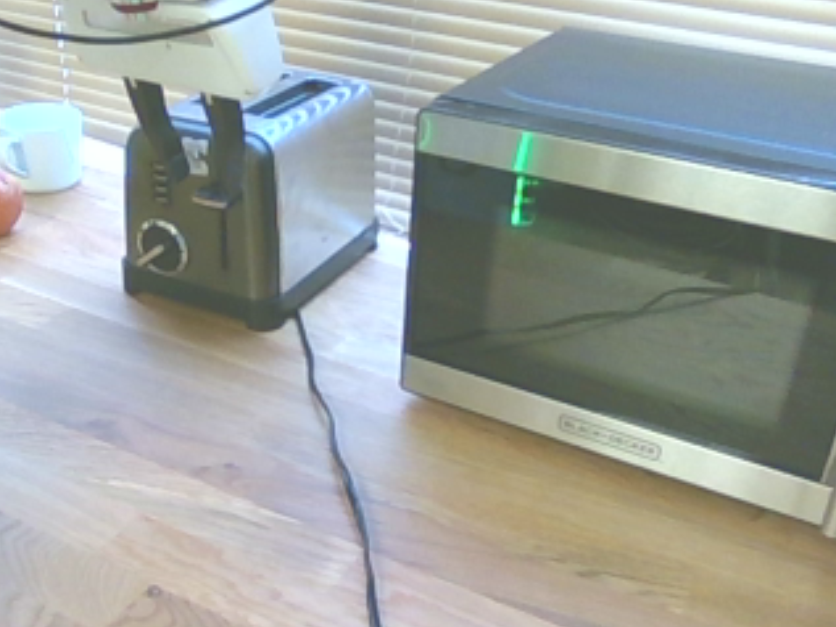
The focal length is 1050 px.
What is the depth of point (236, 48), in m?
0.70
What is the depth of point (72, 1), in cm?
79.6
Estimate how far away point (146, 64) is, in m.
0.78
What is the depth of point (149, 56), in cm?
77.5
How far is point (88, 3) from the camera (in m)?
0.79
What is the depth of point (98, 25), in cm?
79.3
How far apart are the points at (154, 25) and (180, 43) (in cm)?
2.8
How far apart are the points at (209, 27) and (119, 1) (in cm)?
7.5
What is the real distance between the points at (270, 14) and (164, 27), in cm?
8.5
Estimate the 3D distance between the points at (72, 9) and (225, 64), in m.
0.16
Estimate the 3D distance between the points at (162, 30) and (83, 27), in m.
0.09
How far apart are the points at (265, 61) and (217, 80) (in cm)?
4.3
